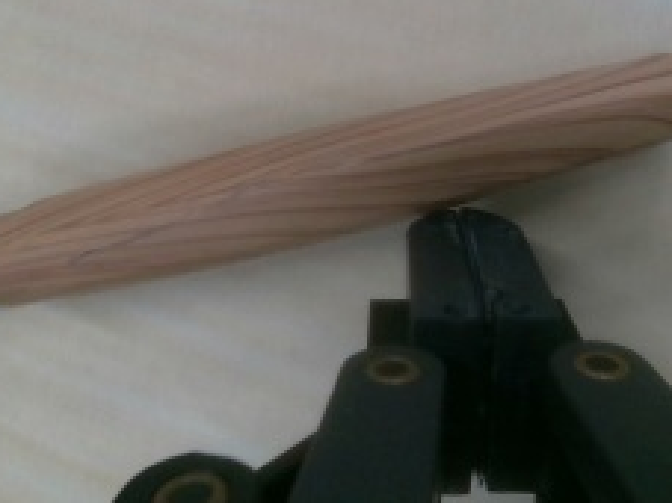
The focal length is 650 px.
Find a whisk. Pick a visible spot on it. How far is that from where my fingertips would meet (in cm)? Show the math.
Where the fingertips would meet: at (449, 256), depth ≈ 11.2 cm
Whisk: at (321, 181), depth ≈ 10.6 cm
Ahead = object depth − fingertip depth = 10.6 − 11.2 = -0.6 cm
Right of the fingertips ≈ -2.2 cm
Down from the fingertips ≈ -1.3 cm
Straight-line distance = √(ahead² + right² + down²) = √((-0.6)² + (-2.2)² + (-1.3)²) = 2.6 cm
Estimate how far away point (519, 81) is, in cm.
11.2
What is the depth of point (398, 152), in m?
0.104
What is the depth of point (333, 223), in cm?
10.9
